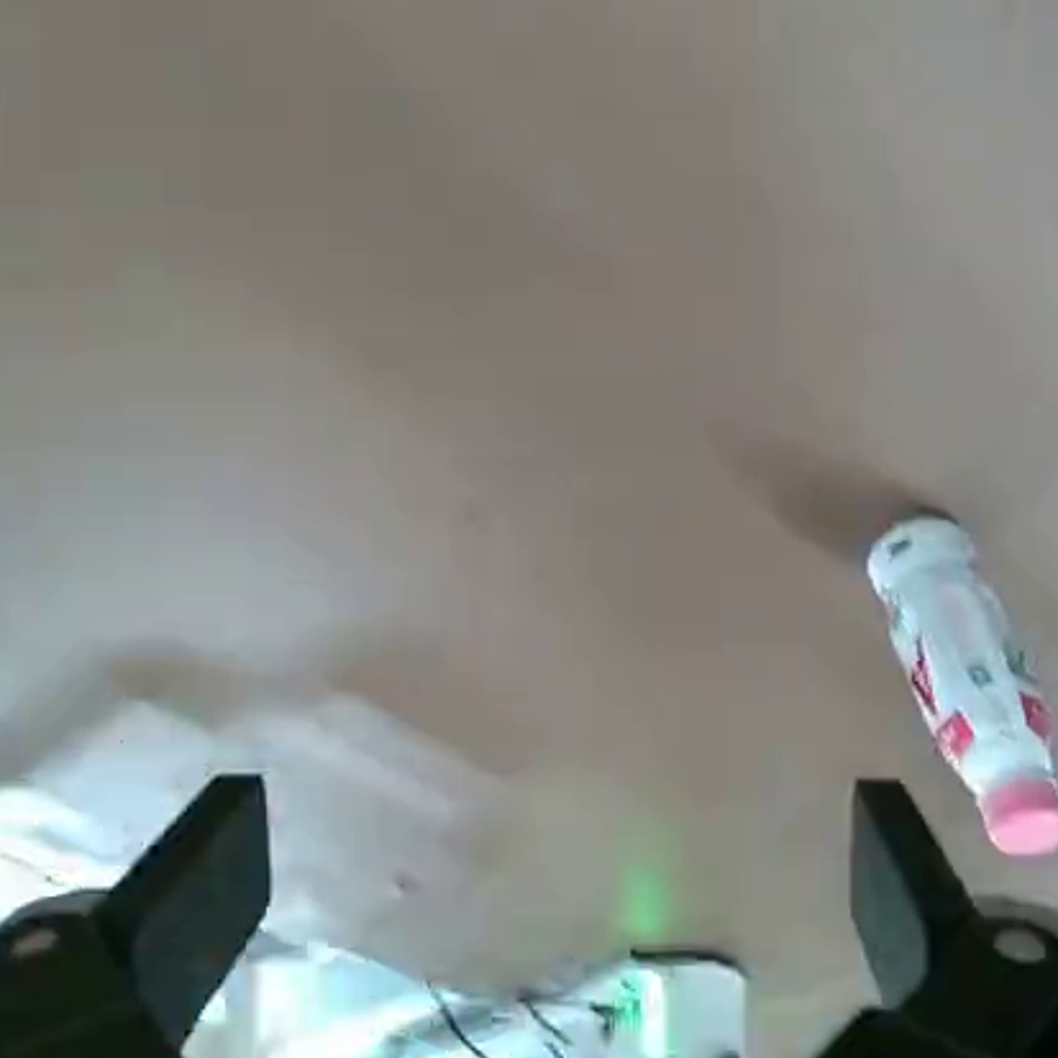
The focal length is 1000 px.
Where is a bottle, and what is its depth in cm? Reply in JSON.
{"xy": [964, 685], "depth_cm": 54.0}
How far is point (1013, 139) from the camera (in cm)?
46.0
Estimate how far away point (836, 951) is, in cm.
108.3
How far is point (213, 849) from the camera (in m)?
0.122
